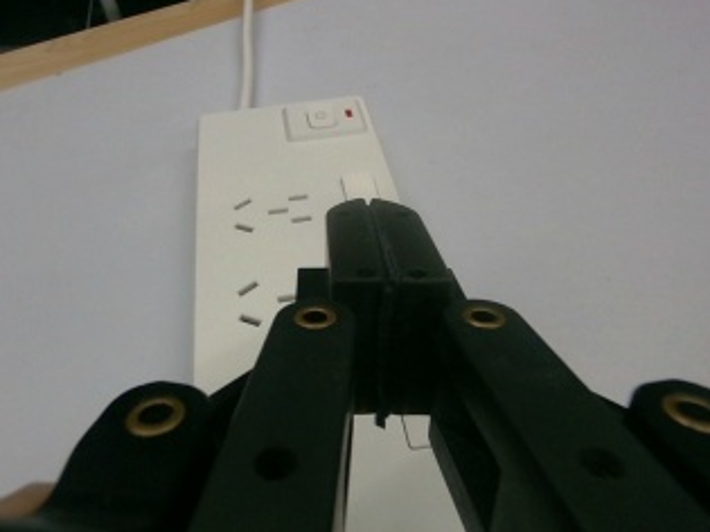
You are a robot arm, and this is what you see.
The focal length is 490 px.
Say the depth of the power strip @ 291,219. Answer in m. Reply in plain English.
Close to 0.200 meters.
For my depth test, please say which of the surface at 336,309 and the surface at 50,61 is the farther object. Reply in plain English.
That would be the surface at 50,61.
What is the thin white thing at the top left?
A power cord
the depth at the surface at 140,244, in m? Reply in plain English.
Looks like 0.225 meters.
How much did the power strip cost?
The photo can't show what it cost.
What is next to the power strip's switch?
A small red indicator
